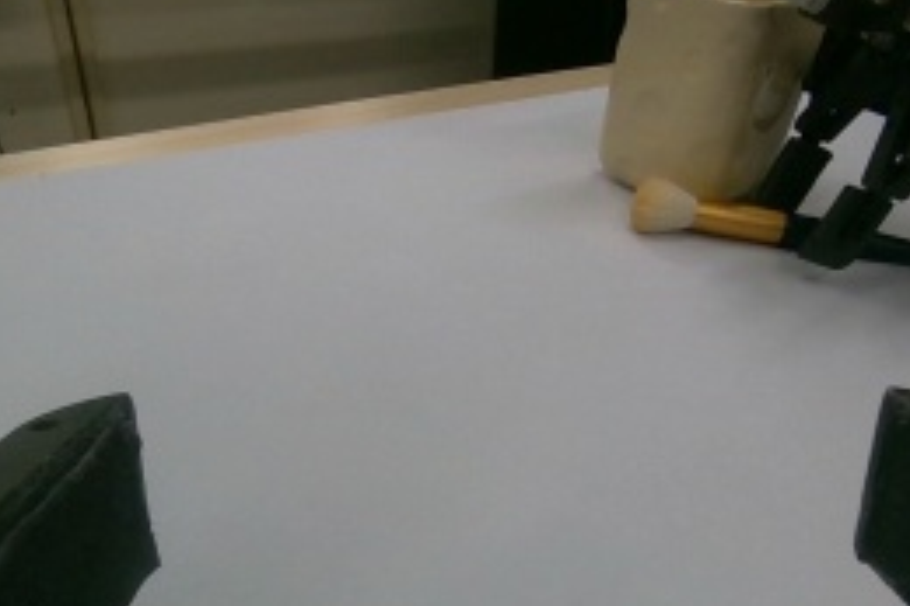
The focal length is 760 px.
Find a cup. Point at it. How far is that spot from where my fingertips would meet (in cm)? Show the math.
Where the fingertips would meet: pixel (492, 422), depth ≈ 11.4 cm
Cup: pixel (701, 85), depth ≈ 37.5 cm
Forward = object depth - fingertip depth = 37.5 - 11.4 = 26.1 cm
Right of the fingertips ≈ 12.6 cm
Down from the fingertips ≈ -14.9 cm
Total distance = √(forward² + right² + down²) = √(26.1² + 12.6² + (-14.9)²) = 32.6 cm
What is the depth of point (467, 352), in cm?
29.9
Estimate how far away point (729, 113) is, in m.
0.378
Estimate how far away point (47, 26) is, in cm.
130.3
